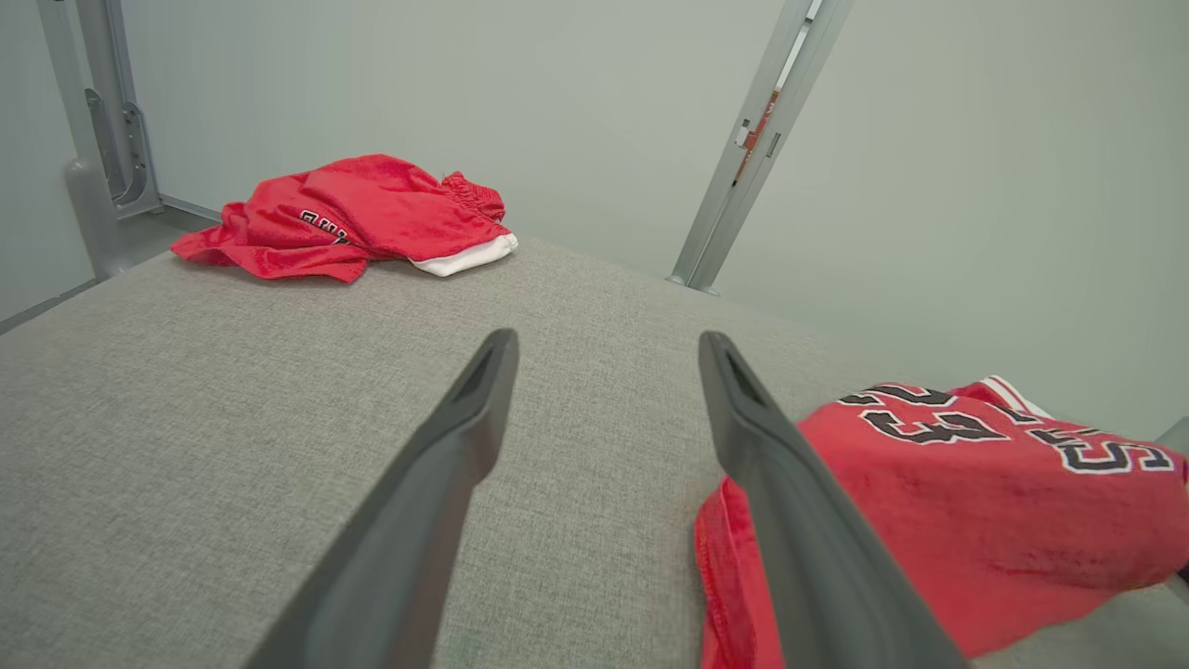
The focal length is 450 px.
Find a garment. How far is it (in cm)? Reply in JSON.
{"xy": [345, 215], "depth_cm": 31.6}
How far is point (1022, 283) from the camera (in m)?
0.692
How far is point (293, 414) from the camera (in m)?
0.210
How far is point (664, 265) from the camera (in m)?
0.766
